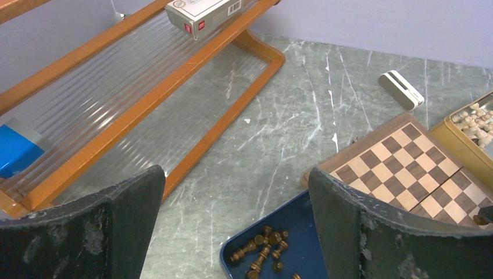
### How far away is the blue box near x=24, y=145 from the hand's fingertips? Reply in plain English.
Straight-line range from the fingertips to the blue box near x=24, y=145: 236 mm.

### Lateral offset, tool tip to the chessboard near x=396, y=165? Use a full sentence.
The lateral move that lines the hand up with the chessboard near x=396, y=165 is 279 mm to the right.

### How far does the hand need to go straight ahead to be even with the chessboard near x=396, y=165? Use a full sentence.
The gripper's remaining advance to be level with the chessboard near x=396, y=165 is 175 mm.

